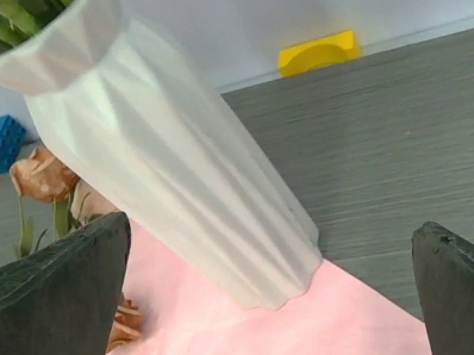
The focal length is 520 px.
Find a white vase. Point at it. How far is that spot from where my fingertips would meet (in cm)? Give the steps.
Where the fingertips would meet: pixel (267, 232), depth ≈ 14.9 cm
White vase: pixel (139, 125), depth ≈ 22.1 cm
Forward = object depth − fingertip depth = 22.1 − 14.9 = 7.2 cm
Right of the fingertips ≈ -5.6 cm
Down from the fingertips ≈ -3.8 cm
Distance = √(forward² + right² + down²) = √(7.2² + (-5.6)² + (-3.8)²) = 9.9 cm
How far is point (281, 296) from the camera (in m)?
0.345
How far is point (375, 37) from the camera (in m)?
0.484
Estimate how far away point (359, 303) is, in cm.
33.2
